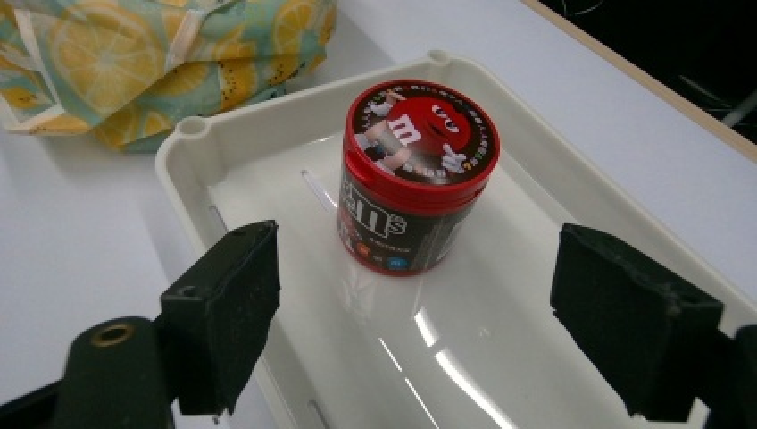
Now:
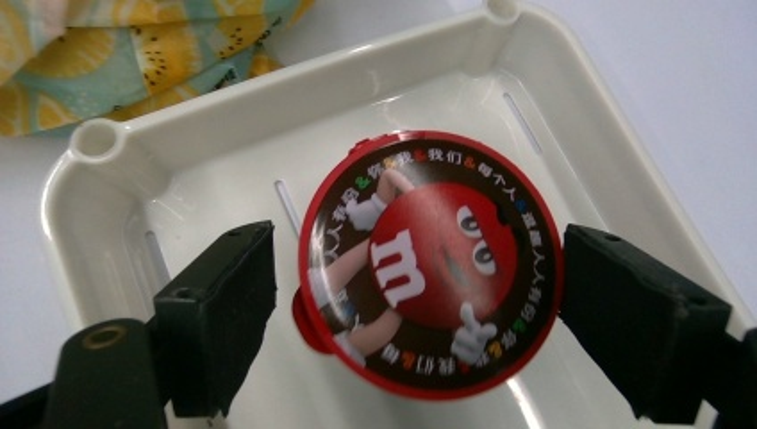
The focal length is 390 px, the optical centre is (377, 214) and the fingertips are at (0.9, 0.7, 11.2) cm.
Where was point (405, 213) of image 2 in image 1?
[403, 108]
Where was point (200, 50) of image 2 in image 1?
[258, 78]
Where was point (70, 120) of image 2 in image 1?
[167, 126]
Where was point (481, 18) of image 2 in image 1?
[426, 63]
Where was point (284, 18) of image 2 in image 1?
[306, 63]
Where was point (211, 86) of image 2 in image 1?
[263, 100]
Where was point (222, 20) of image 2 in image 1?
[272, 58]
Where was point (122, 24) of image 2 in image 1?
[216, 58]
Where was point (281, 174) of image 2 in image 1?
[306, 166]
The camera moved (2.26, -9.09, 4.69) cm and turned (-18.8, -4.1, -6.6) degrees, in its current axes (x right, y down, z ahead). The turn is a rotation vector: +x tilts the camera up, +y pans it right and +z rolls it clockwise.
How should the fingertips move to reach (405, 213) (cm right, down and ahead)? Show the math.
Same point in image 1: (403, 108)
Lens distortion: small
Without the rotation = (403, 108) rotated by (18.8, 4.1, 6.6) degrees = (460, -44)
Parallax in y = -44 - 213 = -257 px
Pixels from centre = -44 - 214 = -258 px
Depth = (focal length * move down - pixels from centre * move ahead) / parallax = (390 * (-9.09) - (-258) * 4.69) / (-257) = (-3545.1 - (-1210.02)) / (-257) = -2335.08 / (-257) = 9.1 cm
Right of the camera = (x - centre x) * depth / focal length = (405 - 377) * 9.1 / 390 = 0.7 cm
Down from the camera = (y - centre y) * depth / focal length = (213 - 214) * 9.1 / 390 = 0.0 cm
Offset = (right, down, depth) - fingertips = (0.7, 0.0, 9.1) - (0.9, 0.7, 11.2) = (-0.2, -0.7, -2.1) cm
Would the fingertips close on that exact spot? maybe
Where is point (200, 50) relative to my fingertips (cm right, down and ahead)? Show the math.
Same point in image 1: (258, 78)
Lens distortion: small
Without the rotation = (258, 78) rotated by (18.8, 4.1, 6.6) degrees = (295, -101)
Parallax in y = -101 - 50 = -151 px
Pixels from centre = -101 - 214 = -315 px
Depth = (focal length * move down - pixels from centre * move ahead) / parallax = (390 * (-9.09) - (-315) * 4.69) / (-151) = (-3545.1 - (-1477.35)) / (-151) = -2067.75 / (-151) = 13.7 cm
Right of the camera = (x - centre x) * depth / focal length = (200 - 377) * 13.7 / 390 = -6.2 cm
Down from the camera = (y - centre y) * depth / focal length = (50 - 214) * 13.7 / 390 = -5.8 cm
Offset = (right, down, depth) - fingertips = (-6.2, -5.8, 13.7) - (0.9, 0.7, 11.2) = (-7.1, -6.5, 2.5) cm
Would the fingertips close on that exact spot? no
